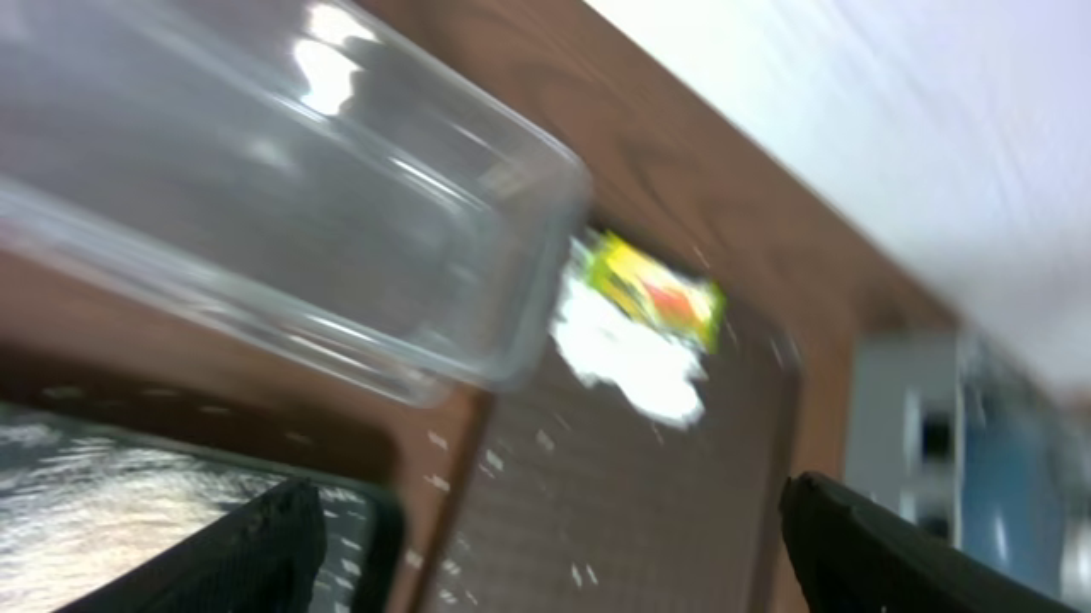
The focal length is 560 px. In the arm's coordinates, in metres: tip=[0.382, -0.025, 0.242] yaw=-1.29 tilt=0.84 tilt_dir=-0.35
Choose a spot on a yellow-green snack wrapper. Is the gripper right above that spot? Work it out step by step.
Yellow-green snack wrapper: at (675, 303)
Spot straight below the gripper: (298, 440)
Error right in the picture: about 0.271 m
Error up in the picture: about 0.104 m
Picture right, in the arm's axes = (cos(yaw), sin(yaw)) = (cos(-1.29), sin(-1.29)) = (0.277, -0.961)
Picture up, in the arm's axes = (-sin(yaw), cos(yaw)) = (0.961, 0.277)
Move = error right * picture right + error up * picture up = 0.271 * (0.277, -0.961) + 0.104 * (0.961, 0.277) = (0.175, -0.232) m
New position = tip + move = (0.382, -0.025) + (0.175, -0.232) = (0.557, -0.257) m
Distance to move = sqrt(0.175^2 + (-0.232)^2) = 0.291 m
Lined up (within 0.02 m)? 0.291 >= 0.02, so no
